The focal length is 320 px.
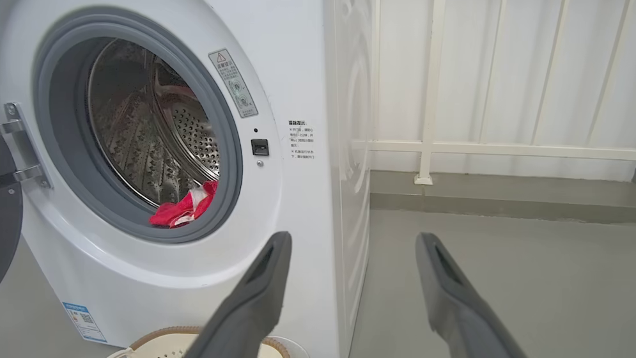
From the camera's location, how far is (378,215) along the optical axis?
1261 mm

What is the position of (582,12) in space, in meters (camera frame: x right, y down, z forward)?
(0.930, -0.592, 1.065)

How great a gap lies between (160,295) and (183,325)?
0.077 m

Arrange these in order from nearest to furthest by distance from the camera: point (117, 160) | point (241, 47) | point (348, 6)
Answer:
1. point (241, 47)
2. point (348, 6)
3. point (117, 160)

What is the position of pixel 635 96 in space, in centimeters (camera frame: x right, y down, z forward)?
(116.8, -31.5, 106.5)

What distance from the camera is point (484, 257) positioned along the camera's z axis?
921mm

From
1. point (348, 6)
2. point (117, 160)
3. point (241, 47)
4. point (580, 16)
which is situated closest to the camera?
point (241, 47)

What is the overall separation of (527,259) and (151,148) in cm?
112.5

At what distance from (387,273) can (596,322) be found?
52.6cm

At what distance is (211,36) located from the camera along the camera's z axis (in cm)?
40.1

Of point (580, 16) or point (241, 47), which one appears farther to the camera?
point (580, 16)

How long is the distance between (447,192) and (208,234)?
1.015 meters

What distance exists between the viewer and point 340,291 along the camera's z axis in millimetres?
496

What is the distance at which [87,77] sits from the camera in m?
0.559

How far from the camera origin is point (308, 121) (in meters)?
0.385

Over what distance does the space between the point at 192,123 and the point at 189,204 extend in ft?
1.255

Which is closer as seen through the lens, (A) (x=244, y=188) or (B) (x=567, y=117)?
(A) (x=244, y=188)

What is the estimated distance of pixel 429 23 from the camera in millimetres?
1261

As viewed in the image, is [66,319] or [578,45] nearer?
[66,319]

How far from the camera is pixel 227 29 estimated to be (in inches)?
14.93

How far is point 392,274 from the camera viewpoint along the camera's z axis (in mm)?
886

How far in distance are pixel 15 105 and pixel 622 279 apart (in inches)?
55.39

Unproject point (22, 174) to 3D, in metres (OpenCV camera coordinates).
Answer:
(-0.478, -0.006, 0.529)
